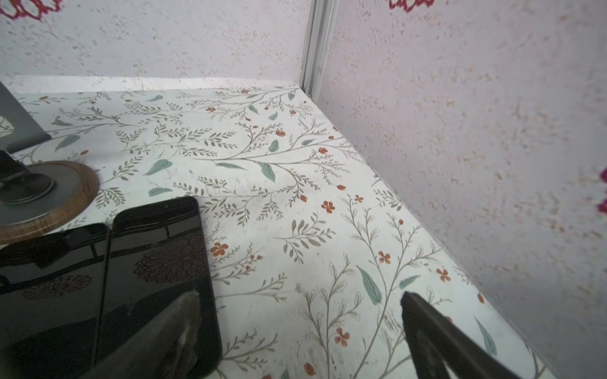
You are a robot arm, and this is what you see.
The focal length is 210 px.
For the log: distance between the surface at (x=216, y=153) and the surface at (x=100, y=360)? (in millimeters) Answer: 210 millimeters
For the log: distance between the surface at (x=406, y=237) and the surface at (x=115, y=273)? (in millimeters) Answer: 278 millimeters
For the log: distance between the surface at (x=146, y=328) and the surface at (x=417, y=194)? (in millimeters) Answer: 346 millimeters
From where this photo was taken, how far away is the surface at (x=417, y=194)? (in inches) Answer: 12.8 inches
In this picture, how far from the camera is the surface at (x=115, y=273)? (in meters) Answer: 0.165 meters
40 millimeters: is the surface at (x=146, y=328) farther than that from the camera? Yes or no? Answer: yes
